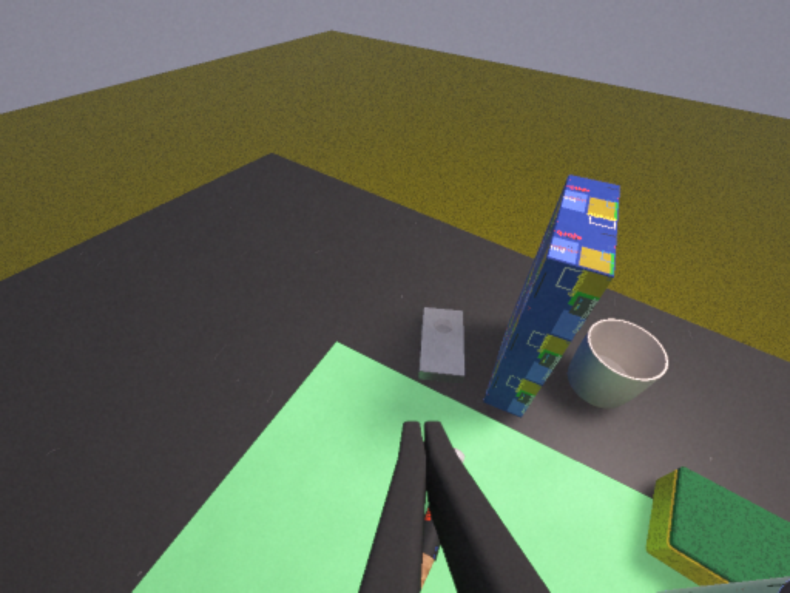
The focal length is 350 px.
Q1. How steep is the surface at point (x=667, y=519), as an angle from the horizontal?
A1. 89 deg

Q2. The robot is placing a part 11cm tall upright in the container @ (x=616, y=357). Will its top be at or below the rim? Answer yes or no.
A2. no

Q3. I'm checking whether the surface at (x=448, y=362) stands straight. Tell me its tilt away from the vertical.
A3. 90 deg

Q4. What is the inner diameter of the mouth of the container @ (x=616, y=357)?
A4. 6cm

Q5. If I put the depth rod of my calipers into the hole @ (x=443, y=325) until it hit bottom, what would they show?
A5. 1cm

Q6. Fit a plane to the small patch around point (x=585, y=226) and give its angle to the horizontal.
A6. 0 deg

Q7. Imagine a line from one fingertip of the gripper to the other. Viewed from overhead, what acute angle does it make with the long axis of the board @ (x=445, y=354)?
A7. 83 deg

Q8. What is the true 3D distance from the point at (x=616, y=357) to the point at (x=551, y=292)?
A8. 20cm

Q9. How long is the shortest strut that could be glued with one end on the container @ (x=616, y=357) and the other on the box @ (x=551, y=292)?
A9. 3cm

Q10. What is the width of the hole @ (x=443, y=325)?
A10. 2cm

